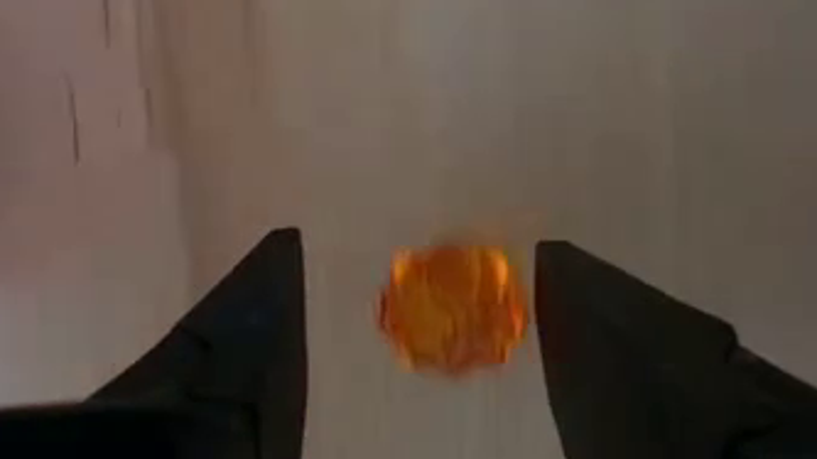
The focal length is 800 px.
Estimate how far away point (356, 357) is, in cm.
14.1
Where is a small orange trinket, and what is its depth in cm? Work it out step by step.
Location: (452, 300)
Edge pixels: (452, 246), (452, 374)
Size in pixels = 374 - 246 = 128 px
Actual size: about 2.1 cm
Depth = focal length * actual size / size in pixels = 800 * 2.1 / 128 = 13.1 cm
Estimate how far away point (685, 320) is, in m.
0.08
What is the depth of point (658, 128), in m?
0.12
